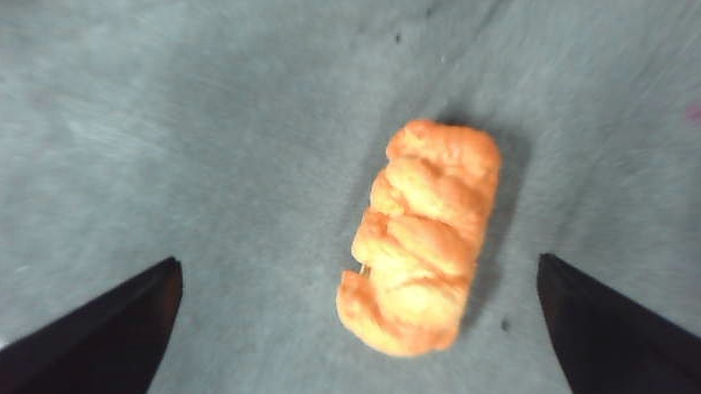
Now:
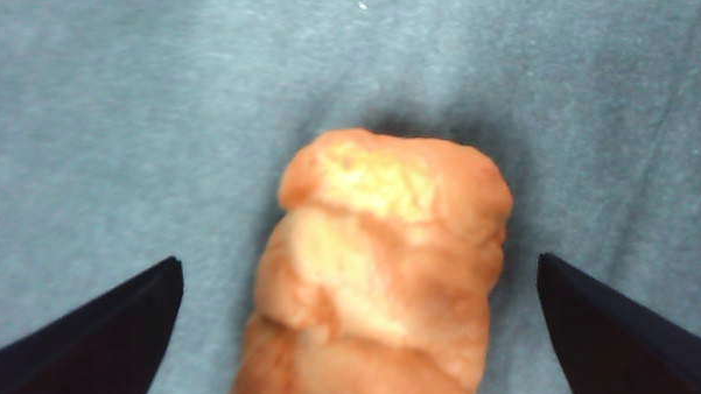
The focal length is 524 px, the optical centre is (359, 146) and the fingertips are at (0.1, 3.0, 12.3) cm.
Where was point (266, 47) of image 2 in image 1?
[387, 79]
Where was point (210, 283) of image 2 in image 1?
[347, 202]
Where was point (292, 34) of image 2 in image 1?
[402, 72]
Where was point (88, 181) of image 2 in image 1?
[289, 145]
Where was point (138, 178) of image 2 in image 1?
[315, 145]
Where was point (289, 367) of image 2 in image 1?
[384, 224]
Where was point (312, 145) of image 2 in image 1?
[404, 127]
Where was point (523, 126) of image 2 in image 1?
[528, 129]
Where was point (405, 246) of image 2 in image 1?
[443, 175]
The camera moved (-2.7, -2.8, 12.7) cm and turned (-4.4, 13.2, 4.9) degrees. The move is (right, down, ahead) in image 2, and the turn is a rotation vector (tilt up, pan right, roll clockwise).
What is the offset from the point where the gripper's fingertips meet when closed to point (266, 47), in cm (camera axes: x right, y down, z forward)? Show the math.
In image 1: (387, 79)
Lens distortion: small
Without the rotation = (387, 79) rotated by (4.4, -13.2, -4.9) degrees = (257, 39)
Parallax in x = 257 - 266 = -9 px, too small to triangulate
Depth ≈ 16.8 cm
Right of the camera = (x - centre x) · depth / focal length = (266 - 359) · 16.8 / 524 = -3.0 cm
Down from the camera = (y - centre y) · depth / focal length = (47 - 146) · 16.8 / 524 = -3.2 cm
Offset = (right, down, depth) - fingertips = (-3.0, -3.2, 16.8) - (0.1, 3.0, 12.3) = (-3.1, -6.2, 4.5) cm
Between the fingers? no
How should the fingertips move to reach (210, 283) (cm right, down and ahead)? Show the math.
In image 1: (347, 202)
Lens distortion: small
Without the rotation = (347, 202) rotated by (4.4, -13.2, -4.9) degrees = (227, 169)
Parallax in y = 169 - 283 = -114 px
Pixels from centre = 169 - 146 = 23 px
Depth = (focal length · move down - pixels from centre · move ahead) / parallax = (524 · (-2.8) - 23 · 12.7) / (-114) = (-1467.2 - 292.1) / (-114) = -1759.3 / (-114) = 15.4 cm
Right of the camera = (x - centre x) · depth / focal length = (210 - 359) · 15.4 / 524 = -4.4 cm
Down from the camera = (y - centre y) · depth / focal length = (283 - 146) · 15.4 / 524 = 4.0 cm
Offset = (right, down, depth) - fingertips = (-4.4, 4.0, 15.4) - (0.1, 3.0, 12.3) = (-4.5, 1.0, 3.1) cm
Between the fingers? no
